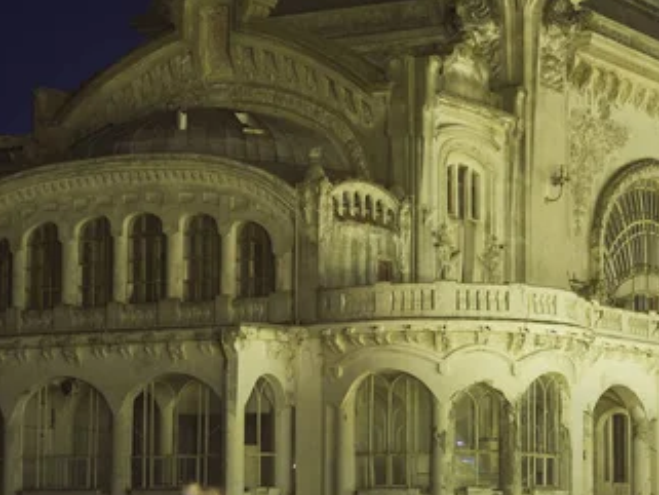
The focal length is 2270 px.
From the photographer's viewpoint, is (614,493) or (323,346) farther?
(614,493)

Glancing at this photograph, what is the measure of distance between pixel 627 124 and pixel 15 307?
21285 mm

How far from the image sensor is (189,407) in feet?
204

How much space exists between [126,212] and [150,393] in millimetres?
4931

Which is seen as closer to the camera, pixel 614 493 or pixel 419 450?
pixel 419 450

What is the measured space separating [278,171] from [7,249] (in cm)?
848

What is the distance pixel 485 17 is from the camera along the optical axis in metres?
65.1

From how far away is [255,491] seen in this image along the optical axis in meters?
59.1

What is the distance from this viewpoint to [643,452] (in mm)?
66121

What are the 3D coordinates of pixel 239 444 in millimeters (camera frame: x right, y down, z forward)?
(-2292, 5003, 57668)

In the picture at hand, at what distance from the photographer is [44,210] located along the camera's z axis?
207 feet

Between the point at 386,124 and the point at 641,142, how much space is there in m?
14.1

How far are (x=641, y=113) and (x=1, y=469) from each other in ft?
79.1

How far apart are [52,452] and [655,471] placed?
17625 millimetres

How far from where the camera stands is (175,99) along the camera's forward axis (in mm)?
66682

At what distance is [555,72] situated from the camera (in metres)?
66.5

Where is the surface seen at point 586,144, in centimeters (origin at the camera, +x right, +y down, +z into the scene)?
(788, -315, 6955)

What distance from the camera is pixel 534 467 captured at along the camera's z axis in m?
60.8

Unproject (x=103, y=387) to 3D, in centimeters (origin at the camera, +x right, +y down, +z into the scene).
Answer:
(-595, 368, 5997)

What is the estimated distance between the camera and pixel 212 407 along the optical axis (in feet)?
202
